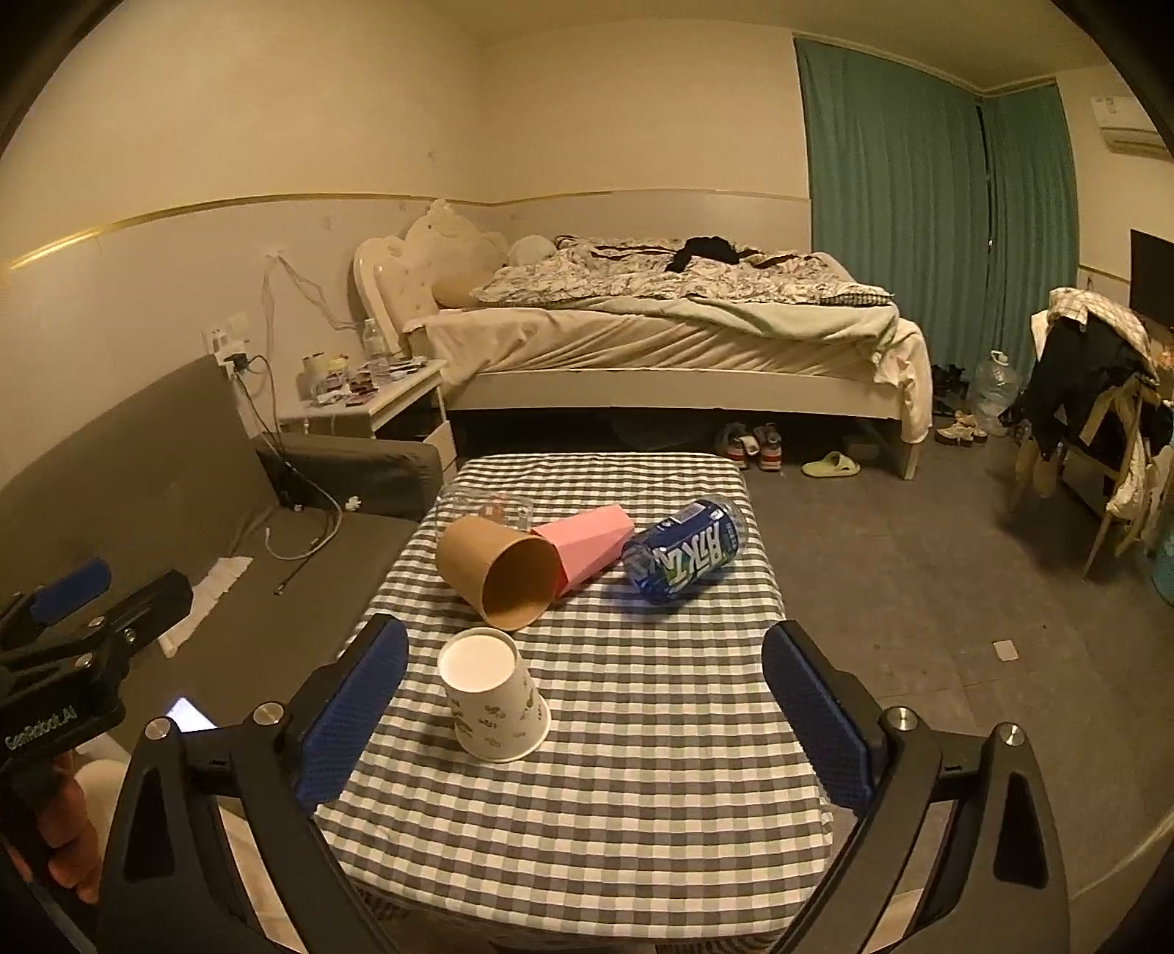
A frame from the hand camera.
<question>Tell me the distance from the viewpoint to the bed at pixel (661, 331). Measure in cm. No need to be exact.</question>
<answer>141cm.</answer>
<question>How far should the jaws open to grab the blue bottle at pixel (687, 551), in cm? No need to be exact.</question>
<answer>Probably around 6cm.</answer>
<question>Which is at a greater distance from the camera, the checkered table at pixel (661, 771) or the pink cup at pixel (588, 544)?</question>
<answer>I'd go with the pink cup.</answer>
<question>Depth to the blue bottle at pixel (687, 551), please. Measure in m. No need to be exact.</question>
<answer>Depth: 0.37m.</answer>
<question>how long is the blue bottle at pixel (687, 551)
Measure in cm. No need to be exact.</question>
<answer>12cm, roughly.</answer>
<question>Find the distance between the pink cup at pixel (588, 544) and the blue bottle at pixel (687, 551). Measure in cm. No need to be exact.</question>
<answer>roughly 9cm</answer>
